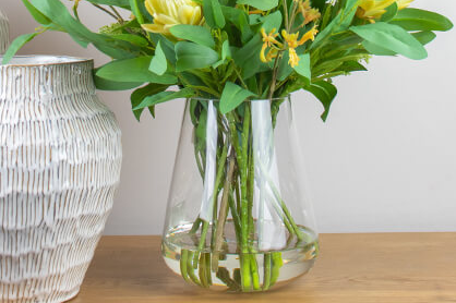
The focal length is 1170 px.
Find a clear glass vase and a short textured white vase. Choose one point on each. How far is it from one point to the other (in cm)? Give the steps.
Clear glass vase: pixel (239, 200), depth ≈ 131.2 cm
Short textured white vase: pixel (13, 177), depth ≈ 126.1 cm
Gap in the image plane ≈ 24.8 cm
Depth gap = 131.2 - 126.1 = 5.1 cm
Straight-line distance = √(gap in the image plane² + depth gap²) = √(24.8² + 5.1²) = 25.3 cm
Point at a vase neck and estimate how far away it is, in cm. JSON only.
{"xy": [13, 81], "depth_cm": 129.5}
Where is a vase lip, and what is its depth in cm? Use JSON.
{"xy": [12, 62], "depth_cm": 142.4}
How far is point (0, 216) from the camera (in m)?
1.268
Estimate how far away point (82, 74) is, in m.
1.345
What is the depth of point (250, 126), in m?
1.309
